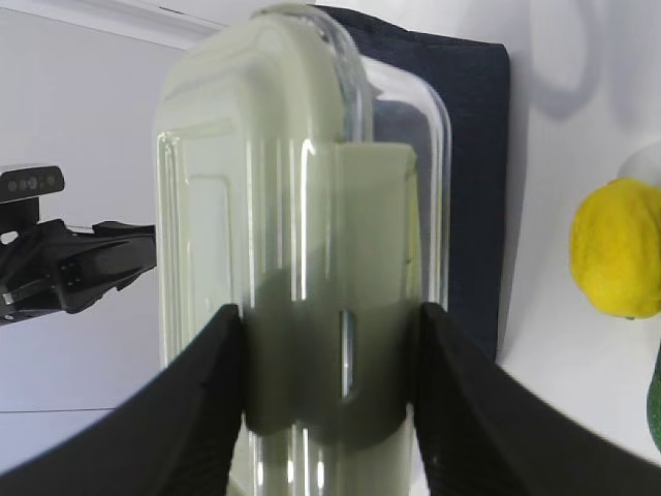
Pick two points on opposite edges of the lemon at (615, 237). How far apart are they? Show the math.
True size ≈ 6.6 cm
Endpoints: (615, 180), (615, 315)
Size in the image = 315 - 180 = 135 px
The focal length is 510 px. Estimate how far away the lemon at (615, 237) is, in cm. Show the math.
Distance = focal length × true size / size in the image = 510 × 6.6 / 135 = 24.9 cm
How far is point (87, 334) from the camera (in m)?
1.107
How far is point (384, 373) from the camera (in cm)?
10.2
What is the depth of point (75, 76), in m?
0.940
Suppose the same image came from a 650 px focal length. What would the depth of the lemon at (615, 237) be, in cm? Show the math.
Distance = focal length × true size / size in the image = 650 × 6.6 / 135 = 31.8 cm
